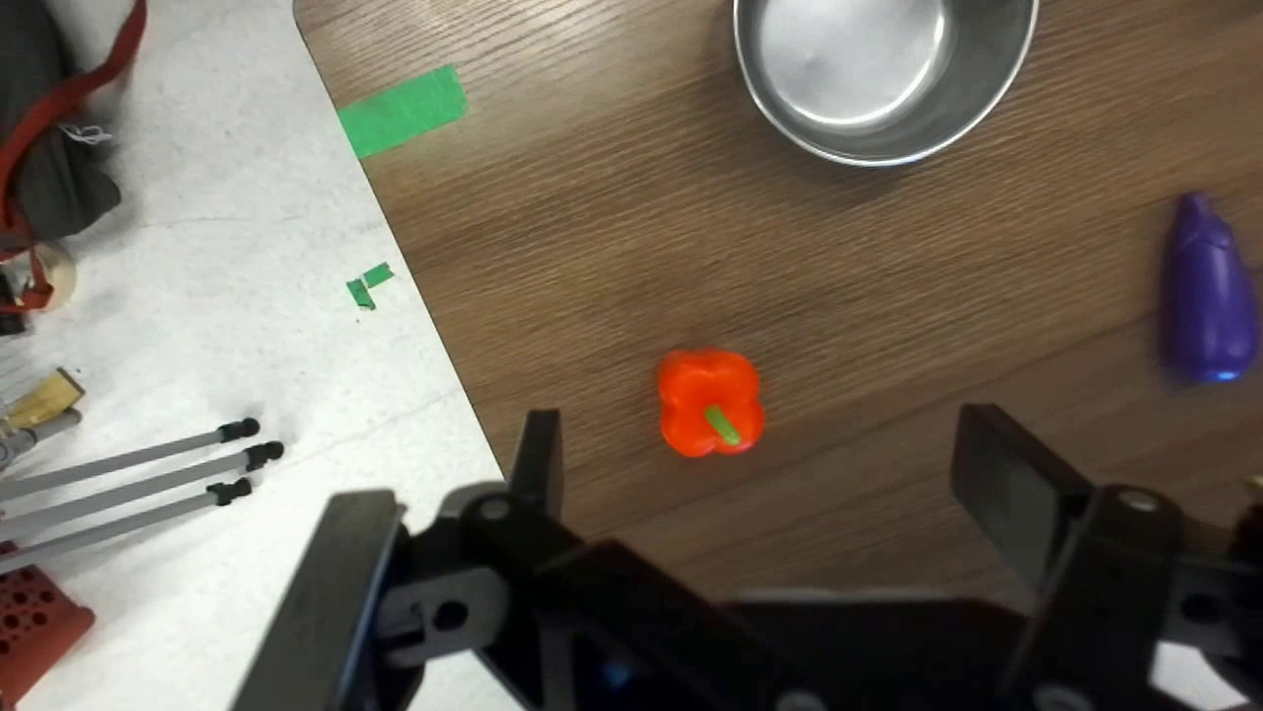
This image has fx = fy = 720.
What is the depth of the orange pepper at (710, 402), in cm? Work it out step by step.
Actual span ≈ 4.7 cm
Edge pixels: (707, 349), (714, 450)
Apparent span = √((714 - 707)² + (450 - 349)²) = 101 px
Depth = focal length · actual span / apparent span = 720 · 4.7 / 101 = 33.5 cm
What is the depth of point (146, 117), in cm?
97.4
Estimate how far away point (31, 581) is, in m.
1.122
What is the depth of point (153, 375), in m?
1.071
